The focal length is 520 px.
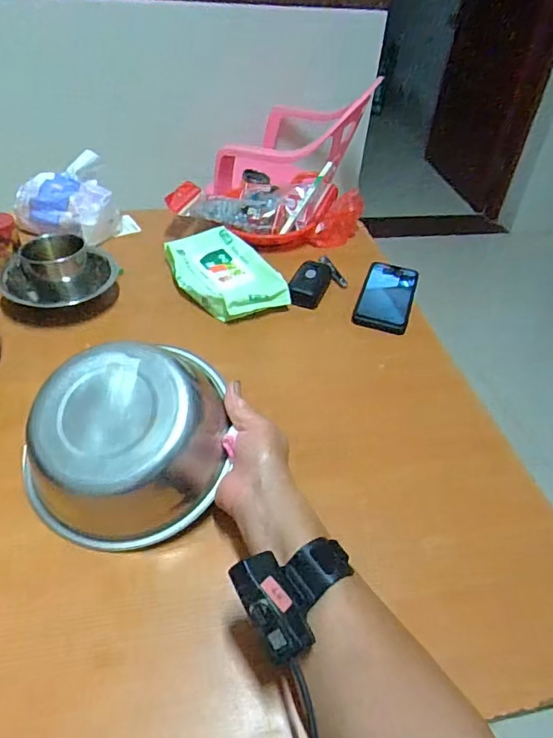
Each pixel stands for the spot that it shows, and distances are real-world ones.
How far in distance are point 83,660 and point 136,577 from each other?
71 mm

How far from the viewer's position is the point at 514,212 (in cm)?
234.6

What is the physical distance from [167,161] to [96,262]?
1418 millimetres

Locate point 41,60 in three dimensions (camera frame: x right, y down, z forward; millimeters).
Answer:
(-776, -1017, 1712)

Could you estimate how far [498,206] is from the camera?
8.412ft

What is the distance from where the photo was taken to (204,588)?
44.5 cm

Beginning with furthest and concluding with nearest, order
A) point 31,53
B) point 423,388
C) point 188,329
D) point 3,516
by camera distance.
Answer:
point 31,53
point 188,329
point 423,388
point 3,516

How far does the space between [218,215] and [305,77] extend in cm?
133.6

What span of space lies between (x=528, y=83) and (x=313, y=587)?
2645 mm

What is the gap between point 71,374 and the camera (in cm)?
47.7

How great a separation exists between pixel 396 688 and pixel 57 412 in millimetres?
344

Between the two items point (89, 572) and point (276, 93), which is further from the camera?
point (276, 93)

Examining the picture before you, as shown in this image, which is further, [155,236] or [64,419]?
[155,236]

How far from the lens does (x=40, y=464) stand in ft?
1.456

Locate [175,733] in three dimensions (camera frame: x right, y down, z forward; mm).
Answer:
(-73, 263, 374)

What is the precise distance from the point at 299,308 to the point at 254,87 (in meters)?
1.473

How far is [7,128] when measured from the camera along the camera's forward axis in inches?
69.98

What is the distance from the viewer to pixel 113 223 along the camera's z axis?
848 millimetres

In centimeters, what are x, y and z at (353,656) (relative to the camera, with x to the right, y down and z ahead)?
(5.2, 19.5, 35.1)

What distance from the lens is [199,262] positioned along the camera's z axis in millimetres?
778

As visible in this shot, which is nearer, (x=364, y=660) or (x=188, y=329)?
(x=364, y=660)

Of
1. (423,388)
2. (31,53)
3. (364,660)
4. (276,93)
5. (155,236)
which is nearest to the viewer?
(364,660)

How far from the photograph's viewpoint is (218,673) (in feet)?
1.315
